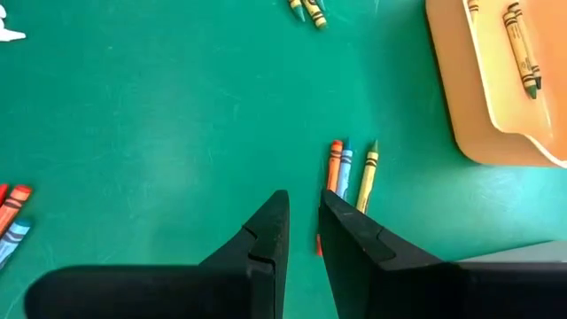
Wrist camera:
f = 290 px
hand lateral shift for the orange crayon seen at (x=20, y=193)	7.1 inches to the left
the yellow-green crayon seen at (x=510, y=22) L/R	right
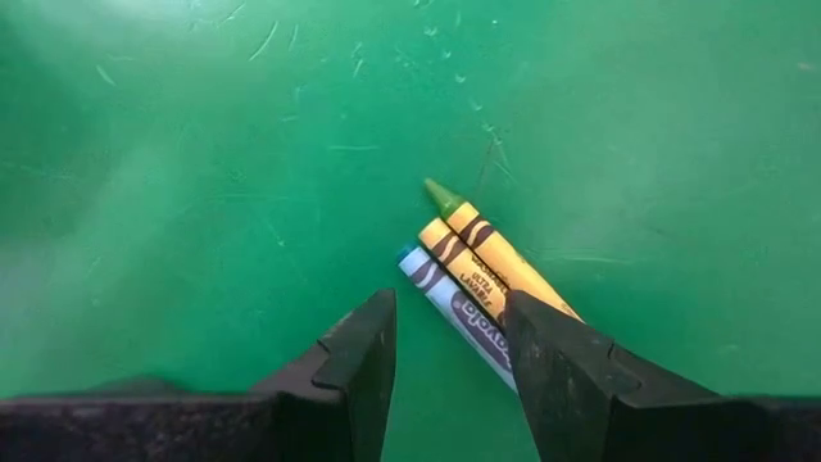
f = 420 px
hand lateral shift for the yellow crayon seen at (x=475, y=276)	0.3 inches to the right
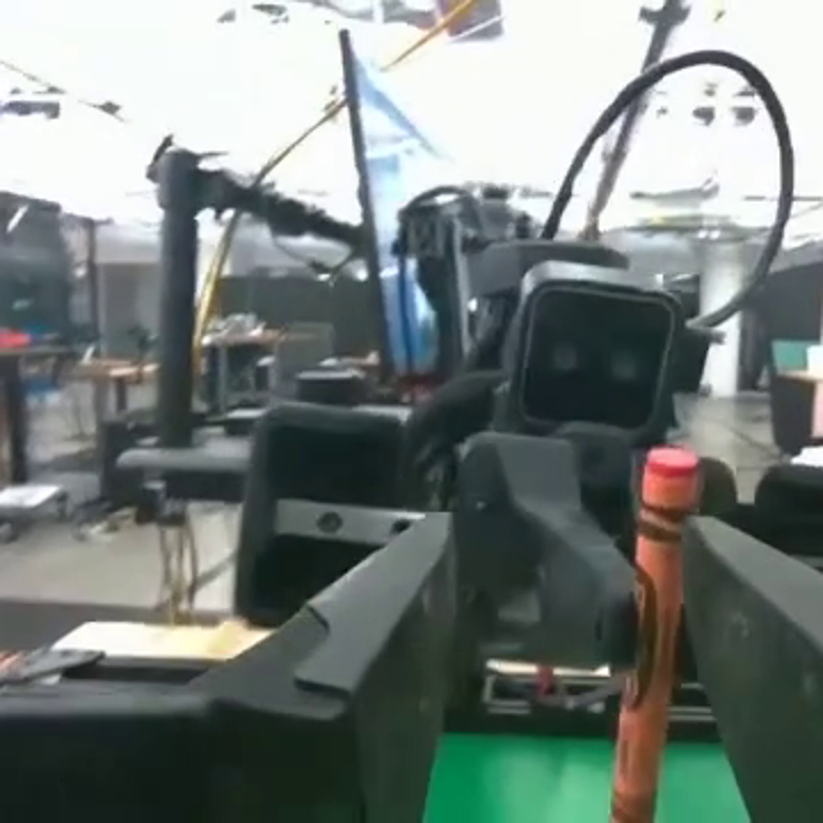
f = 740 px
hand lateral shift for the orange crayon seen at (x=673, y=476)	0.7 inches to the right
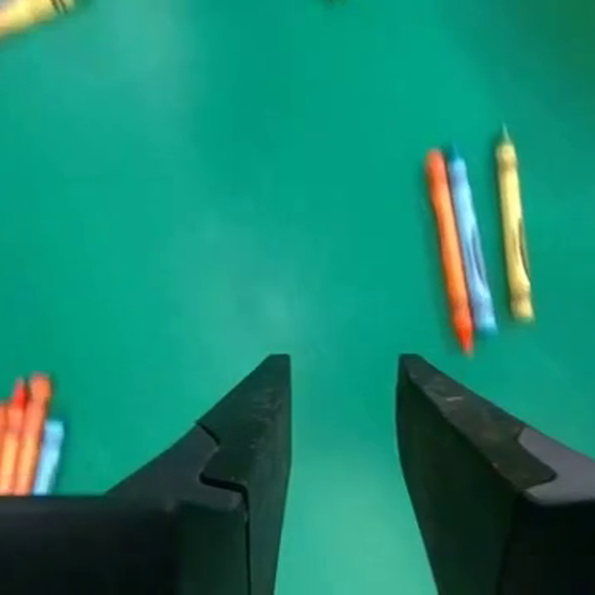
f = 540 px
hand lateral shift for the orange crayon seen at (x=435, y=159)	2.0 inches to the right
